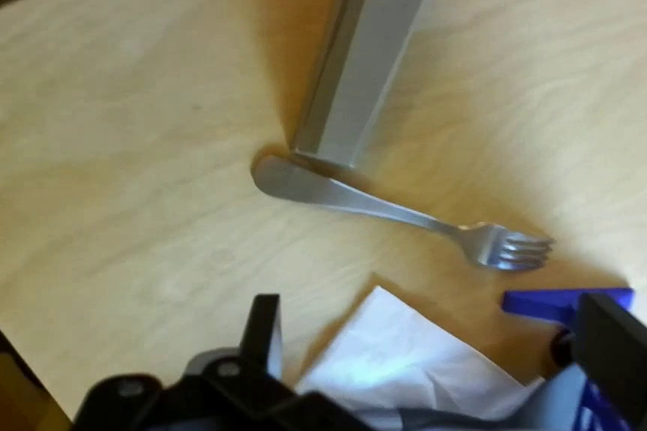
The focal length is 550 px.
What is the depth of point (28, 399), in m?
1.31
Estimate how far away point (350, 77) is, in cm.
27.3
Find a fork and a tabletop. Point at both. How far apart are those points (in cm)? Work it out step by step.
Fork: pixel (391, 211), depth ≈ 35.2 cm
Tabletop: pixel (144, 166), depth ≈ 32.5 cm
Difference across the image ≈ 15.1 cm
Depth difference = 35.2 - 32.5 = 2.7 cm
Distance = sqrt(difference across the image^2 + depth difference^2) = sqrt(15.1^2 + 2.7^2) = 15.3 cm
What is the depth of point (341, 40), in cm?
27.7
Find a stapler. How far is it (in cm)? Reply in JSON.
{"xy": [364, 67], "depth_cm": 27.2}
